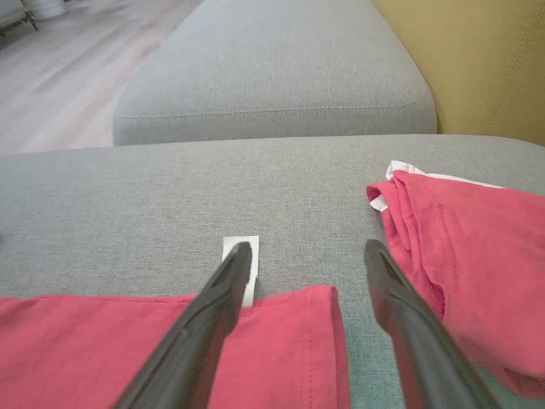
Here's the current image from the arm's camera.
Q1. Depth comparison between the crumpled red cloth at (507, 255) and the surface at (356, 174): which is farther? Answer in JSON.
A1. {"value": "surface at (356, 174)"}

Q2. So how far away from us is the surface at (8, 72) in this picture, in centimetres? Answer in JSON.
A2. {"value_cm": 177.5}

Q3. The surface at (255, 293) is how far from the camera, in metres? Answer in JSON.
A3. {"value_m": 0.177}

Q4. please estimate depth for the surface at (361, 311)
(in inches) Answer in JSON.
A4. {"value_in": 6.3}

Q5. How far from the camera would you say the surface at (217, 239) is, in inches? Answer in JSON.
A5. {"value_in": 8.3}

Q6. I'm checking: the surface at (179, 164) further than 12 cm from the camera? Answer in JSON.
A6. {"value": true}

